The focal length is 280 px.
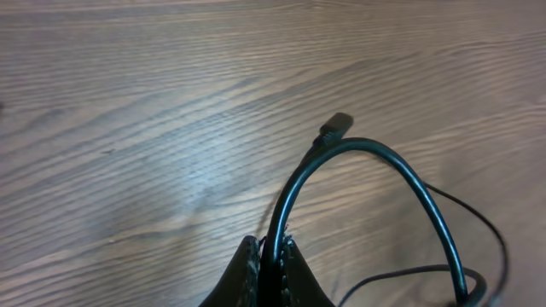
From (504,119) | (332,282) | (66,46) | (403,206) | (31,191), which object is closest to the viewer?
(31,191)

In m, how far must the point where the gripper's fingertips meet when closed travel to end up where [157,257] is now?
0.191

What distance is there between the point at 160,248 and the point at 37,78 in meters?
0.183

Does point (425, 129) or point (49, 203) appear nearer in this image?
point (49, 203)

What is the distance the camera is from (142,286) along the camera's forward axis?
23.7cm

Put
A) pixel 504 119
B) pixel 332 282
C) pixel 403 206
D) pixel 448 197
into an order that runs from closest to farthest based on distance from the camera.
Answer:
pixel 332 282
pixel 403 206
pixel 448 197
pixel 504 119

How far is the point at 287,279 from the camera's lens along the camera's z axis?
65 millimetres

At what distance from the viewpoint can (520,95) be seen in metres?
0.480

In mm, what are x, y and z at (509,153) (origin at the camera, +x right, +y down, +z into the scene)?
(380, -2, 441)

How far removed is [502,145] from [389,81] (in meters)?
0.232

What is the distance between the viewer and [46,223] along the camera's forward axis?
22.3 centimetres

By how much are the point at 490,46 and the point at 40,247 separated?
0.672m

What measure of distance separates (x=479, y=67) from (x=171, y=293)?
0.549 m

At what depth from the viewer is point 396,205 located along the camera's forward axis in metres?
0.345

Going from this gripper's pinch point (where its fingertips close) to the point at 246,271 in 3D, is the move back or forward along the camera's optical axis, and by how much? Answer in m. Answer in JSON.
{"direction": "back", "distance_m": 0.027}

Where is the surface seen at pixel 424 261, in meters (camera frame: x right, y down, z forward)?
(0.189, 0.134, 0.345)

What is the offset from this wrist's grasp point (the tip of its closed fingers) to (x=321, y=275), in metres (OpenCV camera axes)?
(0.052, 0.096, 0.200)

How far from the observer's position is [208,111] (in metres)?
0.286

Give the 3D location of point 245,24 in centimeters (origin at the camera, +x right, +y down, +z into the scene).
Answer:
(-3.3, -15.1, 32.0)

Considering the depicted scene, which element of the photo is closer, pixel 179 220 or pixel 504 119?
pixel 179 220

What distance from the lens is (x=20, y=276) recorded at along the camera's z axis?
212 mm

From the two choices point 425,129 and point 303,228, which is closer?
point 303,228

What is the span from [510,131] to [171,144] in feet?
1.717

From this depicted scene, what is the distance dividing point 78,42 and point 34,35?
0.107 ft

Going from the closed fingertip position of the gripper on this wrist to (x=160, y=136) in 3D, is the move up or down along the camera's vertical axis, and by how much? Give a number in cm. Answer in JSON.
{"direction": "up", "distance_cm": 5.1}

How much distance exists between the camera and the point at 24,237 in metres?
0.217

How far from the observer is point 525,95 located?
48.5cm
